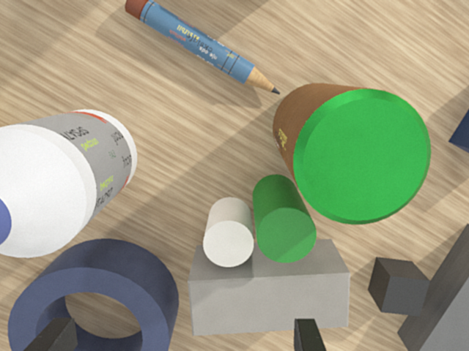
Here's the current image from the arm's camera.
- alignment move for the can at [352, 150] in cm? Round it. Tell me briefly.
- The move is 7 cm right and 5 cm up.
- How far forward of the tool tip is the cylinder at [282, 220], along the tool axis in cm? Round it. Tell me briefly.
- Close to 10 cm.
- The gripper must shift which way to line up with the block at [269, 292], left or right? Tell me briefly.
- Right, as far as I can tell.
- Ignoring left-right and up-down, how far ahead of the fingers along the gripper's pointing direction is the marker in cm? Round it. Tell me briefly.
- Approximately 16 cm.
